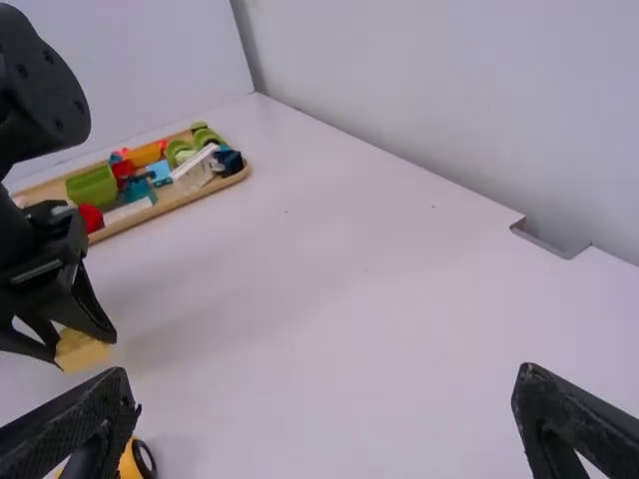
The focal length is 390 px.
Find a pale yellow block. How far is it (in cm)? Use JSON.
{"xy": [78, 351], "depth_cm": 29.1}
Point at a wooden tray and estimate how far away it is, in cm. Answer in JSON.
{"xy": [172, 199], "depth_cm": 54.8}
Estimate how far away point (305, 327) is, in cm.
33.3
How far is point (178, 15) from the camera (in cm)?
76.2
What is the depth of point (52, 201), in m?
0.32
